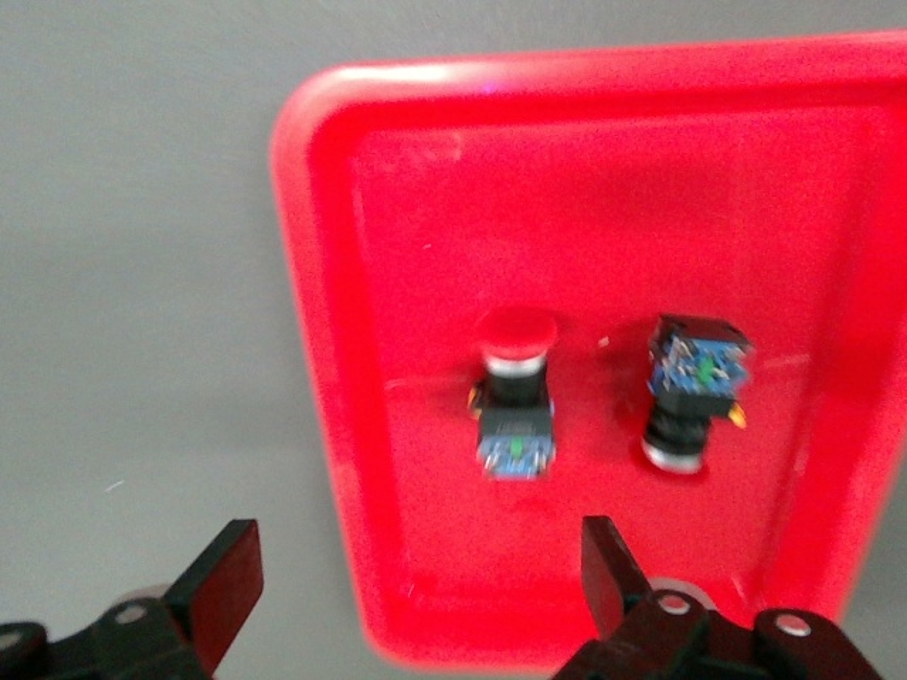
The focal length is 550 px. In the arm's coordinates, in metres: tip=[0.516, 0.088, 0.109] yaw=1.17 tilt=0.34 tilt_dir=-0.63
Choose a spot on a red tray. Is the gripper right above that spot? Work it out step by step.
Red tray: pixel (610, 190)
Going straight down, the gripper lands at: (456, 371)
Offset right in the image ≈ 0.067 m
Offset up in the image ≈ 0.089 m
Image right, in the arm's axes = (cos(yaw), sin(yaw)) = (cos(1.17), sin(1.17)) = (0.390, 0.921)
Image up, in the arm's axes = (-sin(yaw), cos(yaw)) = (-0.921, 0.390)
Move = offset right × image right + offset up × image up = 0.067 × (0.390, 0.921) + 0.089 × (-0.921, 0.390) = (-0.056, 0.096) m
Goal = tip + move = (0.516, 0.088) + (-0.056, 0.096) = (0.460, 0.184) m
Length of the move = √((-0.056)² + 0.096²) = 0.111 m
Lined up (within 0.02 m)? 0.111 ≥ 0.02, so no
